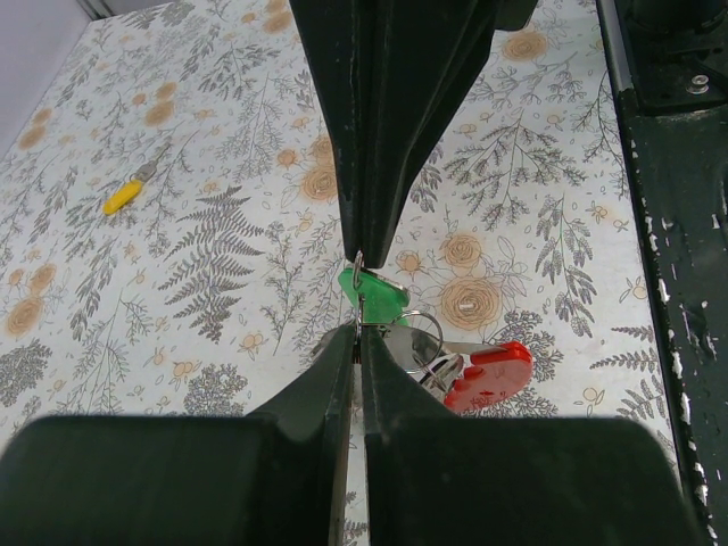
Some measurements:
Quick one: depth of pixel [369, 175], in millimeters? The depth of pixel [369, 175] is 113 millimetres.
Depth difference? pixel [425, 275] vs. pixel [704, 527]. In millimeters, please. Depth-wise, pixel [425, 275] exceeds pixel [704, 527] by 106 millimetres.
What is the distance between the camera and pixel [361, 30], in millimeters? The distance from the camera to pixel [361, 30] is 89 millimetres.
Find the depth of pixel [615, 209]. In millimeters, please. The range from the camera to pixel [615, 209] is 300 millimetres.
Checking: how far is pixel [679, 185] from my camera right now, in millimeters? Relative to the camera, pixel [679, 185] sits at a depth of 294 millimetres.
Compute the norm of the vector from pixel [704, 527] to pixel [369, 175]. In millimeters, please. Taking depth into account, pixel [704, 527] and pixel [369, 175] are 238 millimetres apart.
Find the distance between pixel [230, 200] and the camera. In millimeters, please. Pixel [230, 200] is at a depth of 408 millimetres.
